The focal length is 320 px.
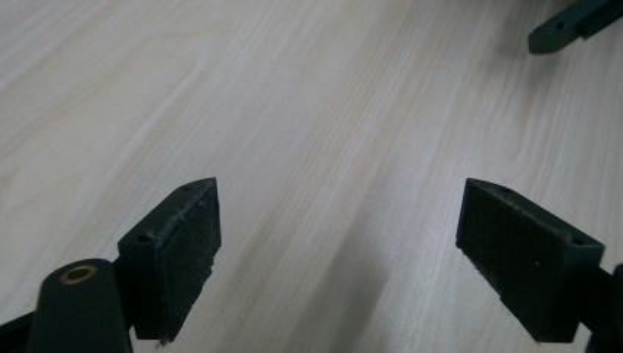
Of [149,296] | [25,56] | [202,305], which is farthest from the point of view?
[25,56]

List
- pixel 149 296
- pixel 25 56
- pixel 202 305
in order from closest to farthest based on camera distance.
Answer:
1. pixel 149 296
2. pixel 202 305
3. pixel 25 56

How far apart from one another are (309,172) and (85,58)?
122 millimetres

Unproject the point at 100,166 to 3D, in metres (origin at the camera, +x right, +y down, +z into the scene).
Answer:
(-0.089, -0.004, 0.134)

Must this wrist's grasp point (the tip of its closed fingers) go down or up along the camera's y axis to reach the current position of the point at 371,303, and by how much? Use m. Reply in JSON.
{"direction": "down", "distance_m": 0.043}

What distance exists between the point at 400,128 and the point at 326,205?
5.6cm

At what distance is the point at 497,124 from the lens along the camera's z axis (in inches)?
6.57

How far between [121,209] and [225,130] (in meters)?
0.054

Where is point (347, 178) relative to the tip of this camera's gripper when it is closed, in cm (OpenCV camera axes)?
(0.7, -0.7, 3.2)

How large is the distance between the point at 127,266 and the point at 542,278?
8.7 centimetres

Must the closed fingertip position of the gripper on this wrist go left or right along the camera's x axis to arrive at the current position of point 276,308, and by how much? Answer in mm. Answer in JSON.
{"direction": "left", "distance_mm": 23}

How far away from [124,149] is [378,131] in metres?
0.116

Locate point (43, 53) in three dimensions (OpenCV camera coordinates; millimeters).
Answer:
(-128, -59, 152)

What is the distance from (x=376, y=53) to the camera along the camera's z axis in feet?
0.577

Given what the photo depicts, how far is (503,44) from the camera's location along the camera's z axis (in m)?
0.189

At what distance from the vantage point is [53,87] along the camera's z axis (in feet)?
0.478

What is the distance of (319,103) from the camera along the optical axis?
0.522ft

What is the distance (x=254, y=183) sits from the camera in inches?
5.50

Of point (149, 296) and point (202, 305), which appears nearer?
point (149, 296)

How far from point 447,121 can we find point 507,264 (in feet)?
0.334

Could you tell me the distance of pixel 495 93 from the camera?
0.574 feet

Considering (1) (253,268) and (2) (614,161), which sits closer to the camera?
(1) (253,268)

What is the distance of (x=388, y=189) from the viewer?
0.479ft

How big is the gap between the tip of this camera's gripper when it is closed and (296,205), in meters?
0.030

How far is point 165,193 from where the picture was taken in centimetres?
13.3

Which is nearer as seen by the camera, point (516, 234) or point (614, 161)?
point (516, 234)

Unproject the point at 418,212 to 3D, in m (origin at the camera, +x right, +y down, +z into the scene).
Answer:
(0.048, 0.016, 0.144)
